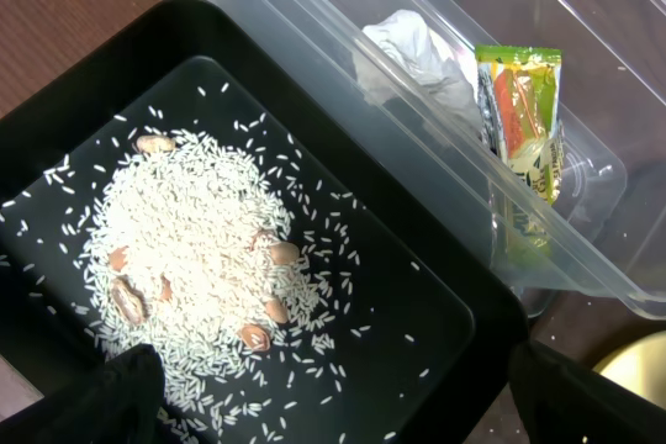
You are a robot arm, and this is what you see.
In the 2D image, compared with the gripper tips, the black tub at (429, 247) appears higher.
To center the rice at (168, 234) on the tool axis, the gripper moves 0.092 m left and 0.033 m down.
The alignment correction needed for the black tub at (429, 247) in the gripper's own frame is 0.057 m right and 0.045 m down.
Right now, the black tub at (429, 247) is 0.154 m from the gripper tips.
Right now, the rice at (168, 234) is 0.161 m from the gripper tips.
